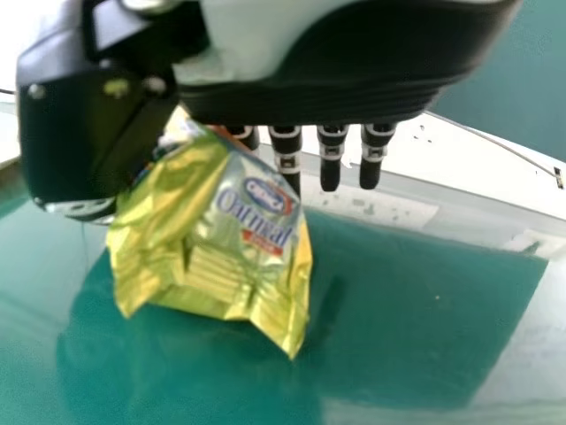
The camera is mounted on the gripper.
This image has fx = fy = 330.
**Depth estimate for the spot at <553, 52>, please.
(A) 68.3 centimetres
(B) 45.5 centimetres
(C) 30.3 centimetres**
(B)

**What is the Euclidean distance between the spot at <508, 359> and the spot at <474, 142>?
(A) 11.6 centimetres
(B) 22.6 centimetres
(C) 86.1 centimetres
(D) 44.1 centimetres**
(D)

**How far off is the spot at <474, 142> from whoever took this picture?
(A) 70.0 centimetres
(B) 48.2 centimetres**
(B)

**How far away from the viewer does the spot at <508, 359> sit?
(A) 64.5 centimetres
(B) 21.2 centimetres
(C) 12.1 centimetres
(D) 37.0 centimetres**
(C)

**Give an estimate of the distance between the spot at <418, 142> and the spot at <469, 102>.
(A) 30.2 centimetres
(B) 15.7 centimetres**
(B)

